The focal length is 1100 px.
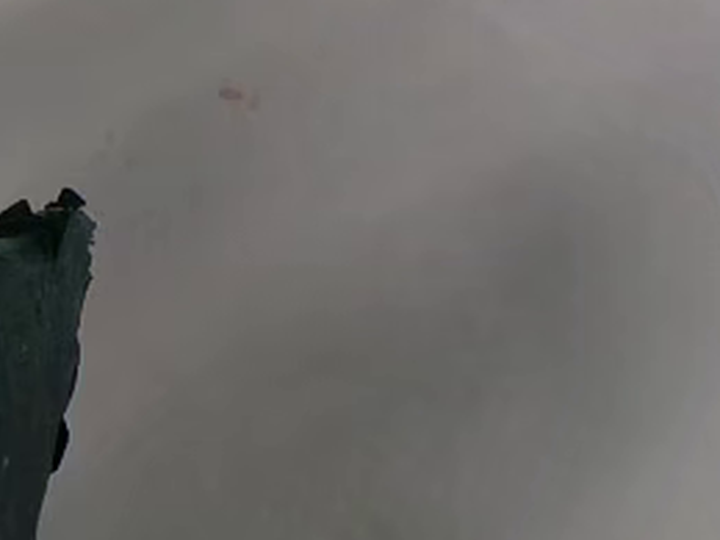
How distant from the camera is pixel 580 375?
160 mm

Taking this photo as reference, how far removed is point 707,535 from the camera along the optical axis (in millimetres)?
150

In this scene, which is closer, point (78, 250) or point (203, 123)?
point (78, 250)

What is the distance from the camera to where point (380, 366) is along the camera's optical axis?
0.16 metres

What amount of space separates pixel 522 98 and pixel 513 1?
23mm

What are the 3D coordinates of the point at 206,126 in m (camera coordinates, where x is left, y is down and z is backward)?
(0.026, -0.024, -0.183)

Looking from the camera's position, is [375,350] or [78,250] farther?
[375,350]

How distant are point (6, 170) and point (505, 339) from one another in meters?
0.08

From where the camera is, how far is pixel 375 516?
15.0cm

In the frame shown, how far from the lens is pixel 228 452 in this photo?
0.15 m

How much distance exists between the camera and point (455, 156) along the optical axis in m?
0.18

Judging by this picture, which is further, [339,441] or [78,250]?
[339,441]

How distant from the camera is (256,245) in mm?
171

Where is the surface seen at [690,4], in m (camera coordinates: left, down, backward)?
(-0.061, -0.049, -0.200)

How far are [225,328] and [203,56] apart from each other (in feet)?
0.17

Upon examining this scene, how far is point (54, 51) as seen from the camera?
0.19 m

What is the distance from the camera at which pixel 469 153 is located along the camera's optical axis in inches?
7.08

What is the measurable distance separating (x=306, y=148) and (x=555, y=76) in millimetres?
46

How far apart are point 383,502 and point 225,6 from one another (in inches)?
3.70

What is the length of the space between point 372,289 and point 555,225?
0.03m

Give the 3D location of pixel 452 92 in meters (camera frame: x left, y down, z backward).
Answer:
(-0.016, -0.031, -0.186)
